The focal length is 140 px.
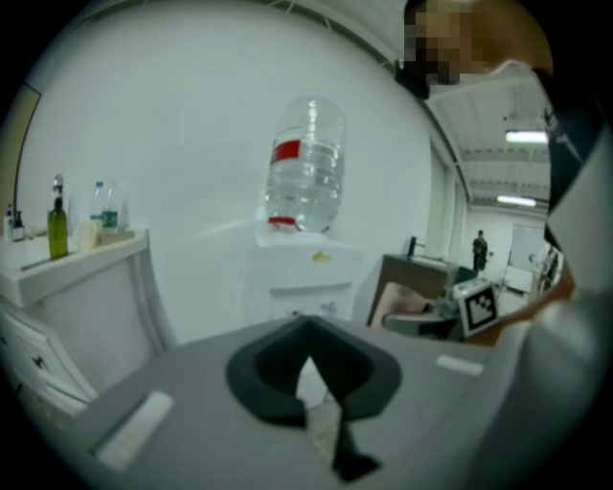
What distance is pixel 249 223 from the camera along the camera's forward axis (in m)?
0.587

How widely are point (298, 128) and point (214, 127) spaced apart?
415 mm

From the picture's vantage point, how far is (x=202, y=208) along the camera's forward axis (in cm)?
49.1

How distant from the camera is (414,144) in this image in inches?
43.88

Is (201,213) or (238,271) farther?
(238,271)

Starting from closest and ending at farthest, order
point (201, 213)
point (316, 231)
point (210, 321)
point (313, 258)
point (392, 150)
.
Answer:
point (313, 258) → point (316, 231) → point (201, 213) → point (210, 321) → point (392, 150)

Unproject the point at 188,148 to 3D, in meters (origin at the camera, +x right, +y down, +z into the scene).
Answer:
(-0.478, -0.382, 0.416)

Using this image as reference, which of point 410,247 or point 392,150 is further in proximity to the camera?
point 410,247

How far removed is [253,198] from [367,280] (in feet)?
3.032

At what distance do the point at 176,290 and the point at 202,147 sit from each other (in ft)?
1.987

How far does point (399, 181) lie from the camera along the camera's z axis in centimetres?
103.1

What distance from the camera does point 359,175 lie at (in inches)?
32.42

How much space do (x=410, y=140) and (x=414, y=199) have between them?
615 millimetres

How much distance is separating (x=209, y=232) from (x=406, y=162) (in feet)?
5.150

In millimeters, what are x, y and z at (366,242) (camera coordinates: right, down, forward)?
(395, -8, 932)

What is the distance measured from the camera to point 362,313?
106.1 centimetres

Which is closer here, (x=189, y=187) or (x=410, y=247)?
(x=189, y=187)

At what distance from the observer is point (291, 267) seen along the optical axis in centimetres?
32.3

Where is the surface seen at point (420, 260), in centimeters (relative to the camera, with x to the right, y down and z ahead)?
(84.6, 12.8, 92.7)

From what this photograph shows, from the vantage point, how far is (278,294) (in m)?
0.343

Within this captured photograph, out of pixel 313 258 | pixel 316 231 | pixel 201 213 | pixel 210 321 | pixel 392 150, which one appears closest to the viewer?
pixel 313 258

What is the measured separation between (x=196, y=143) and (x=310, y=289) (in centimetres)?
70.5

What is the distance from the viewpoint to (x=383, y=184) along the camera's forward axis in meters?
0.937
